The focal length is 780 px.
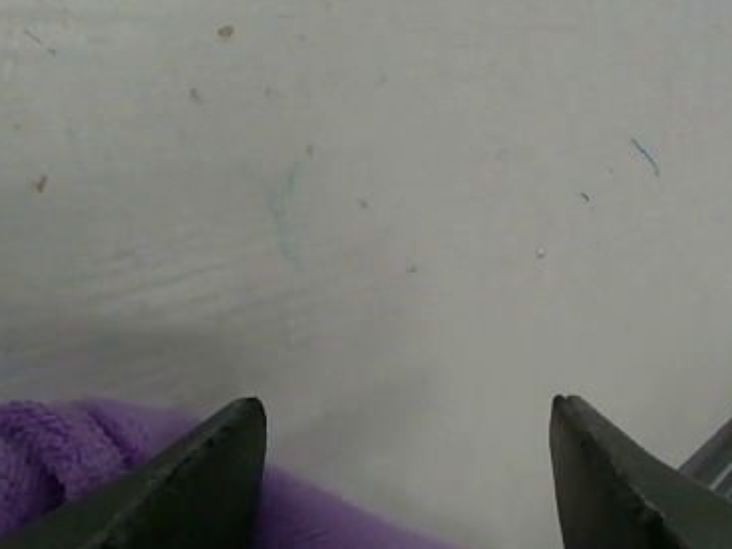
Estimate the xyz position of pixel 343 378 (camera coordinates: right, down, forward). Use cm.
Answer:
(-0.5, 2.6, 19.2)

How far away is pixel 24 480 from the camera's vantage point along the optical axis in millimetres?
128

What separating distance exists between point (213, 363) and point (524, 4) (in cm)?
14.3

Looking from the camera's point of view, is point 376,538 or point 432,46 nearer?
point 376,538

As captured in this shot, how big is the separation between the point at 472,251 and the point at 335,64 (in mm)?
68

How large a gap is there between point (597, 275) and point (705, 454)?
0.412 feet

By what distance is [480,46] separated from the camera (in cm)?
21.9

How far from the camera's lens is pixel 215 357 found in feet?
0.551

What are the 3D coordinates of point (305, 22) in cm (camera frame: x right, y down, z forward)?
(-1.4, -5.7, 17.9)

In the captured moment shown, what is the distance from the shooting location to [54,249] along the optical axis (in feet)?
0.478

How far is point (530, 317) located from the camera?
0.241 metres

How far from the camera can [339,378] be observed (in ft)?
0.626

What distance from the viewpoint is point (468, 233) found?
219 millimetres

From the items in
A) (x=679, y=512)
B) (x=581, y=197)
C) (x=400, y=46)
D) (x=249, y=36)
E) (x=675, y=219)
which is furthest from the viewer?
(x=675, y=219)

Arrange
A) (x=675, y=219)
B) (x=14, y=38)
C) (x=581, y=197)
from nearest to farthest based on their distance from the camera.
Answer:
1. (x=14, y=38)
2. (x=581, y=197)
3. (x=675, y=219)

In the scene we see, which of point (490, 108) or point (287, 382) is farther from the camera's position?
point (490, 108)

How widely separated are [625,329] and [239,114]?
0.574 ft

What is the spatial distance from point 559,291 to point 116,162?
0.151m

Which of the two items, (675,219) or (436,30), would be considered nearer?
(436,30)

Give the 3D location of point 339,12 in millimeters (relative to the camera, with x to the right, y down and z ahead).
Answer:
(-6, -62, 185)

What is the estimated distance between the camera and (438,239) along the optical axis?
0.211m

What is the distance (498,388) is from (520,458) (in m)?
0.026

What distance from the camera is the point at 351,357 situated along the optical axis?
193mm
